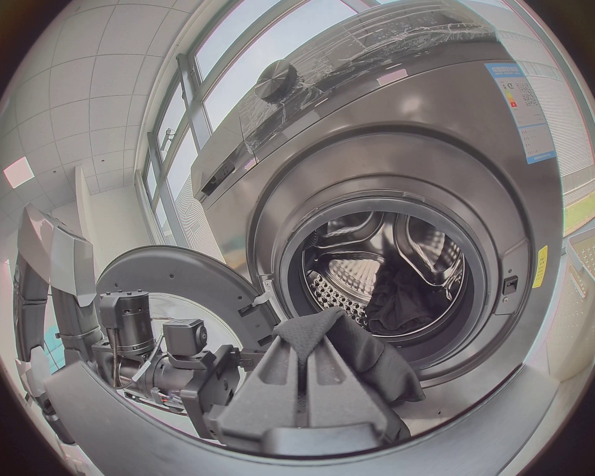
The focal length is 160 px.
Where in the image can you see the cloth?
(365, 357)

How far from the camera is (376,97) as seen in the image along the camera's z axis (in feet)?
0.38

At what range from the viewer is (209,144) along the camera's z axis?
26.3cm

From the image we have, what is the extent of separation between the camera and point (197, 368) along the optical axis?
106mm

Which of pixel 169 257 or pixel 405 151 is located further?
pixel 169 257

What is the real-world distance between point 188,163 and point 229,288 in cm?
196.6

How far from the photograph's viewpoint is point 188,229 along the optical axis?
206.5 cm

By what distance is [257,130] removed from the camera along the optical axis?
187 millimetres

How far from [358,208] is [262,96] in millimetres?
181

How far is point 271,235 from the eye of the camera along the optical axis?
263 millimetres

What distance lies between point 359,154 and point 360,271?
44.5cm

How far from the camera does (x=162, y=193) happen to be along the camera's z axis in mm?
2108

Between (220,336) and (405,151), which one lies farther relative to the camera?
(220,336)

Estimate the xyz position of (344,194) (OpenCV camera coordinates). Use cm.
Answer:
(5.4, -5.0, 18.1)

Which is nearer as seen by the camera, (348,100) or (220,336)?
(348,100)

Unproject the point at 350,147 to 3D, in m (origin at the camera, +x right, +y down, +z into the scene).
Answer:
(0.056, -0.098, 0.155)

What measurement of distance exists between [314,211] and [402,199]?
0.344ft

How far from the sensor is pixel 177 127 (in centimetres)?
139.7
